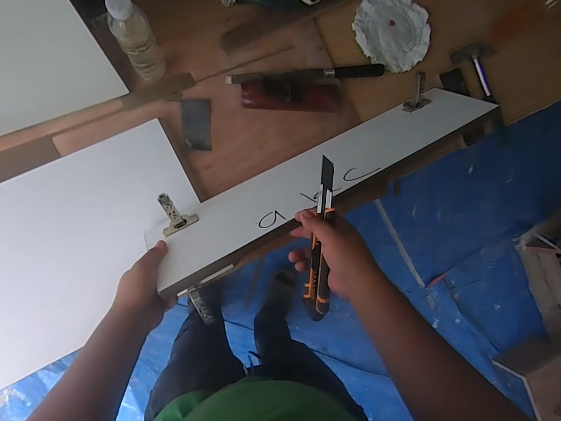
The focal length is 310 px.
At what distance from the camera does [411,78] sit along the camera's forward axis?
0.675 meters

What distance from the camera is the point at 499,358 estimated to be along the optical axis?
52.38 inches

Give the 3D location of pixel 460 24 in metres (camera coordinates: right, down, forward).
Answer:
(0.413, -0.427, 0.706)

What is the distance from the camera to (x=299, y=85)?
0.589 meters

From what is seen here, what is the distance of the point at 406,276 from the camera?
1.303 m

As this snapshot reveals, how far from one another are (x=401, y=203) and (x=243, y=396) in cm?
115.0

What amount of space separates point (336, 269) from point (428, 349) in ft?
0.429

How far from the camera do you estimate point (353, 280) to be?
1.235ft

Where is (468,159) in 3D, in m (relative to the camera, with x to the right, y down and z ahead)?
(0.845, -0.227, 1.375)

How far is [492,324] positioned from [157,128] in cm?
154.0

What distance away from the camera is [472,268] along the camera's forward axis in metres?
1.364

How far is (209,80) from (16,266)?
0.509 meters

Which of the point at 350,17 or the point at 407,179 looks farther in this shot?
the point at 407,179

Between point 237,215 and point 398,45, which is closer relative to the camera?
point 237,215

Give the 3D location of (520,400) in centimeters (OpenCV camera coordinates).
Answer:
(102.9, 81.4, 131.4)

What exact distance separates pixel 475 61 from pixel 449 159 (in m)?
0.694

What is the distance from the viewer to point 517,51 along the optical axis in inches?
29.09

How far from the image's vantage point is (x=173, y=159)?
22.30 inches

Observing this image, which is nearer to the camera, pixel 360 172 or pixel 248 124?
pixel 360 172

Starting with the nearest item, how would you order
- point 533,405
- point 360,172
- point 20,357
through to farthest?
point 360,172 → point 20,357 → point 533,405

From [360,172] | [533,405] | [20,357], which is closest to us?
[360,172]

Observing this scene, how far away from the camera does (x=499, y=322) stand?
1.348 metres

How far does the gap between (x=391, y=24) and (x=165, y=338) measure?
46.97 inches
